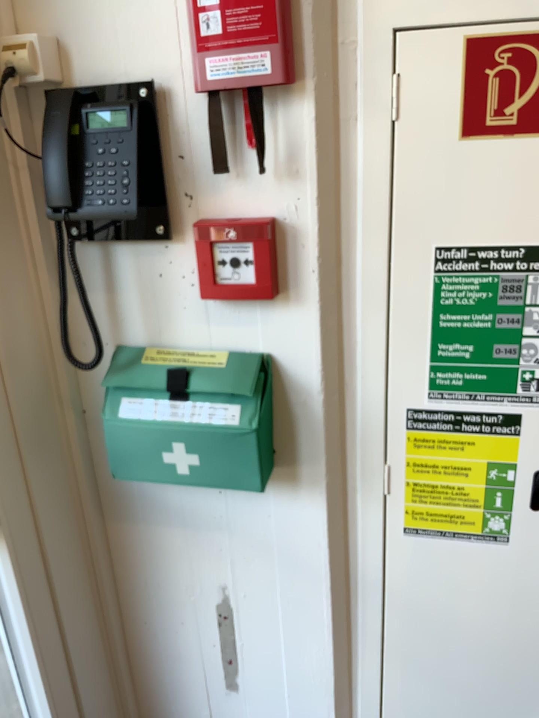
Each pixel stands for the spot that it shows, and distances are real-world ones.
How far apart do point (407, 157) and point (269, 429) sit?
1.79ft

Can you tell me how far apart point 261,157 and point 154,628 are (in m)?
1.10

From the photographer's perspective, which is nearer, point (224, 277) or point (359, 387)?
point (224, 277)

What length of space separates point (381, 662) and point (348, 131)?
3.67 ft

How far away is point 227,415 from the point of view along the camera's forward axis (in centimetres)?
107

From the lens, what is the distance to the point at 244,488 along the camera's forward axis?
1.13 meters

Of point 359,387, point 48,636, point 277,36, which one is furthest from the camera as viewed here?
point 48,636

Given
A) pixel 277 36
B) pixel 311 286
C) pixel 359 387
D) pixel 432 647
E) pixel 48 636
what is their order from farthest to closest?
pixel 432 647
pixel 48 636
pixel 359 387
pixel 311 286
pixel 277 36

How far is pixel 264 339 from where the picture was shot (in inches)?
43.3

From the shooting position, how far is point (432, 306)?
3.44 feet

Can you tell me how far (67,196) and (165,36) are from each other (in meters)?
0.30

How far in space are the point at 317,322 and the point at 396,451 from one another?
12.0 inches

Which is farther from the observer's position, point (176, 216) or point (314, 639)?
point (314, 639)

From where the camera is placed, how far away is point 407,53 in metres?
0.92

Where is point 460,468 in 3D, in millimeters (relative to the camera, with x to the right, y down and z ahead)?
(362, 221, 1147)

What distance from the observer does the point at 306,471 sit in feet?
3.84

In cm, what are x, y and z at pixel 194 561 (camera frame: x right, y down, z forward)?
(-16, 46, 133)

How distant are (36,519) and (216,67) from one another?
86 centimetres

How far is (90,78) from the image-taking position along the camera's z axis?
1.00 metres

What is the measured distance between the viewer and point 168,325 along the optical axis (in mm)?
1132

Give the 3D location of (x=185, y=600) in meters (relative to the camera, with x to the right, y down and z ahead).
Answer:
(-0.19, 0.57, 1.38)

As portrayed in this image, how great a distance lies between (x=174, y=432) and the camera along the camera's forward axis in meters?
1.09

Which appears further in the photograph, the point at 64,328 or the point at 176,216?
the point at 64,328
